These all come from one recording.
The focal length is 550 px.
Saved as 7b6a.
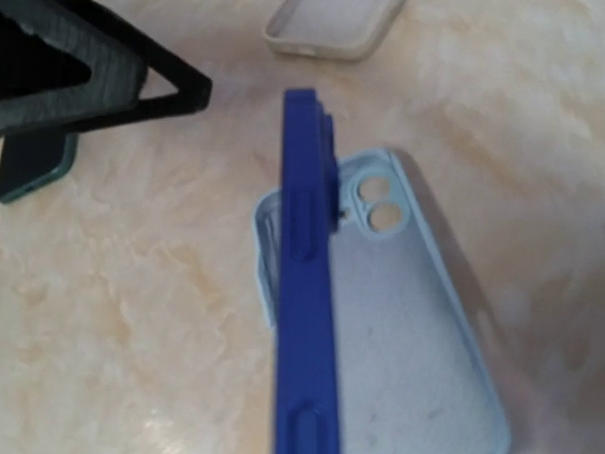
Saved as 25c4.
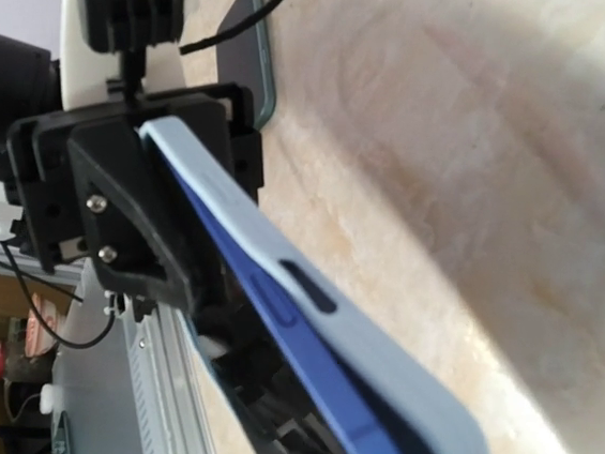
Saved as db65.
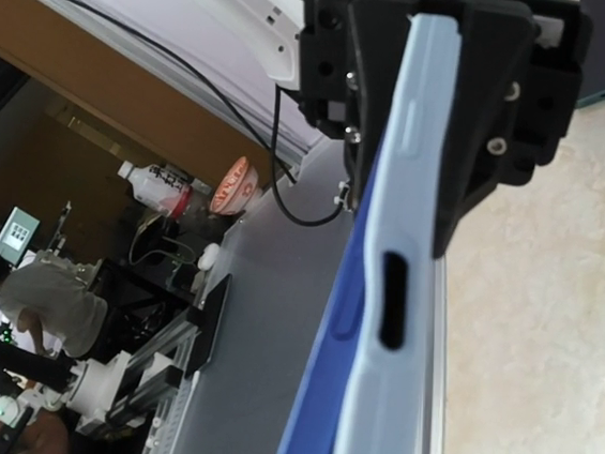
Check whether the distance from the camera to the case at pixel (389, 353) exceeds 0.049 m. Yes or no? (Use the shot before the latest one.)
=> Yes.
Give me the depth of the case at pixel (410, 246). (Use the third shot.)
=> About 0.094 m.
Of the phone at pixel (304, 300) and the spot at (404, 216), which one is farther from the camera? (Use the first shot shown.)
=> The spot at (404, 216).
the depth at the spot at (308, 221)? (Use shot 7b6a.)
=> About 0.083 m.
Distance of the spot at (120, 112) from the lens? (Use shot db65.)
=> About 1.638 m.
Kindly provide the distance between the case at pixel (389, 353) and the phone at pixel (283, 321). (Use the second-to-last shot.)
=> About 0.022 m.
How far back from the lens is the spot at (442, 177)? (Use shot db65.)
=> About 0.131 m.
